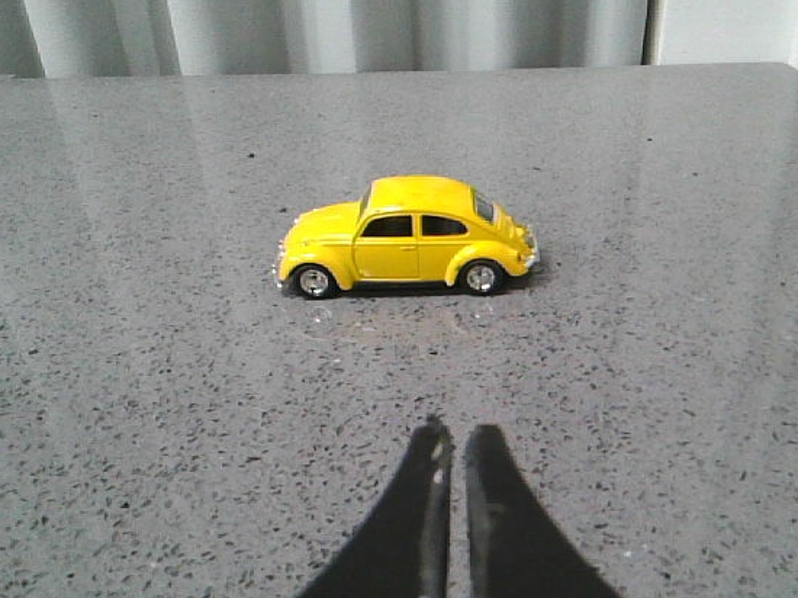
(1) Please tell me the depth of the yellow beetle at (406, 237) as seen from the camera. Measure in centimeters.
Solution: 28.3
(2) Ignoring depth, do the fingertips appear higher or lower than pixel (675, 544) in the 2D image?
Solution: higher
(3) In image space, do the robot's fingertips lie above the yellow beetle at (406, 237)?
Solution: no
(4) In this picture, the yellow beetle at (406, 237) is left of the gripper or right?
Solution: left
